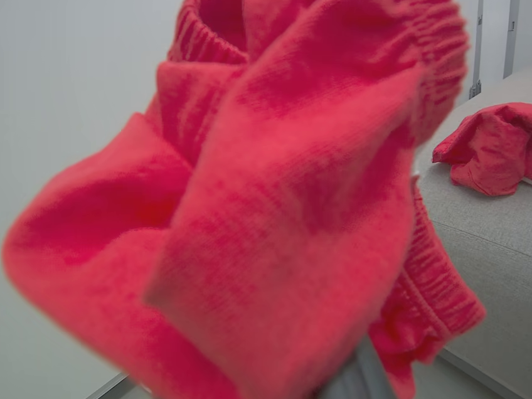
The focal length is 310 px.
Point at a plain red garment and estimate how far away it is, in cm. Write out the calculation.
Position in the image: (517, 142)
Edge pixels: (509, 102), (517, 186)
Size in the image = √((517 − 509)² + (186 − 102)²) = 84 px
Actual size ≈ 11.3 cm
Distance from the camera = focal length × actual size ÷ size in the image = 310 × 11.3 ÷ 84 = 41.7 cm
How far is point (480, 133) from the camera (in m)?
0.41
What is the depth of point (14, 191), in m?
0.45
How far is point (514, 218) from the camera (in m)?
0.39
